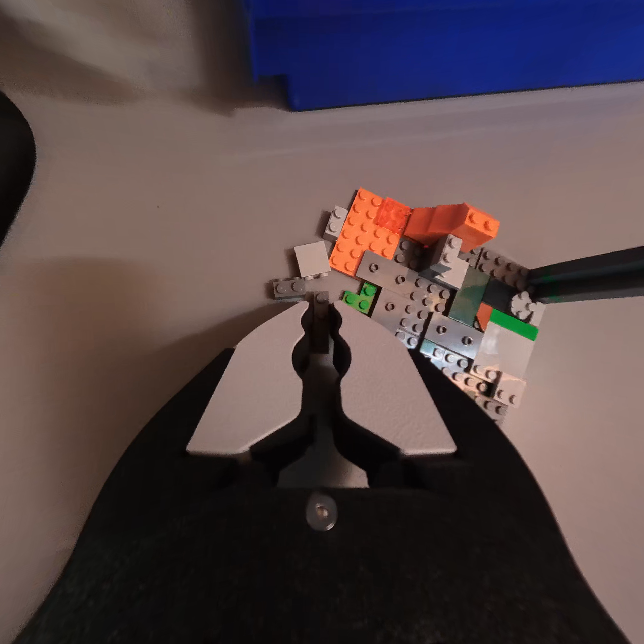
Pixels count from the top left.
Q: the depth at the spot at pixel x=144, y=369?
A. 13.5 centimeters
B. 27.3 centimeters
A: A
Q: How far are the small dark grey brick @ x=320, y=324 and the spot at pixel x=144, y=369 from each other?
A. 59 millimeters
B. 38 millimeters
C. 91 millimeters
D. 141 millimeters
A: C
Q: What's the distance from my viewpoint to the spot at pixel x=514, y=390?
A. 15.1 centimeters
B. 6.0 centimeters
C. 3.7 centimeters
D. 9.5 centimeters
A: A
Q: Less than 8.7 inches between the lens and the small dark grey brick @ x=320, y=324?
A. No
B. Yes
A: B
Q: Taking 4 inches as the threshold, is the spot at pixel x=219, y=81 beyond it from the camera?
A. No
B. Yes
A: B
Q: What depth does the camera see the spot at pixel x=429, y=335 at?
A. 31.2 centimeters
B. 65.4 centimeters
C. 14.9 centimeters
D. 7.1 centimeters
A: C
